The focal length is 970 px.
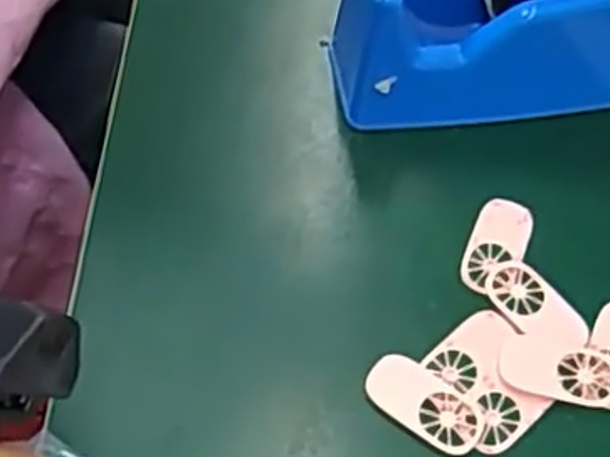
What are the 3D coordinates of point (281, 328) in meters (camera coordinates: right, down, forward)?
(-0.011, 0.048, 0.477)

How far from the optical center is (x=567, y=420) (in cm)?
45.9

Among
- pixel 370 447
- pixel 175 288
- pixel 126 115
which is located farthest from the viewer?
pixel 126 115

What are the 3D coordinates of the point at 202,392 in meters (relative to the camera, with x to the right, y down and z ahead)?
(-0.048, 0.078, 0.469)

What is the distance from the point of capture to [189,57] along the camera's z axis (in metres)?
0.56

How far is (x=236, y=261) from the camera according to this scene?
496 mm

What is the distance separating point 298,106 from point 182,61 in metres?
0.07

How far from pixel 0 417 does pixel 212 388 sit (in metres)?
0.15

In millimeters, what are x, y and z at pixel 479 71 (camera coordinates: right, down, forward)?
(94, -85, 517)

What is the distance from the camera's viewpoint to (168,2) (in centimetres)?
58.9

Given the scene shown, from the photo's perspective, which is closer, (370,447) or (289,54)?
(370,447)

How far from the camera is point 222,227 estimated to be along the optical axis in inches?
20.15

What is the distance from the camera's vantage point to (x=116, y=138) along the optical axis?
54.1cm

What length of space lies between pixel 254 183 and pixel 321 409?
0.13m

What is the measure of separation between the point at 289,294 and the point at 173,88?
0.15 m

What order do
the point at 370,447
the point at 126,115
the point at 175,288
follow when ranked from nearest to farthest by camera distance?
1. the point at 370,447
2. the point at 175,288
3. the point at 126,115

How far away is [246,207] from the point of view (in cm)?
51.9

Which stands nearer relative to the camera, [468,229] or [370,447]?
[370,447]

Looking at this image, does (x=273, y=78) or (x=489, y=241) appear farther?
(x=273, y=78)

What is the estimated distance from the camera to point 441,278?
1.626 feet

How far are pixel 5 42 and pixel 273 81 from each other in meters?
0.19

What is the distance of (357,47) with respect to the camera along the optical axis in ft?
1.61

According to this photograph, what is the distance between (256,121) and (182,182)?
5.3cm
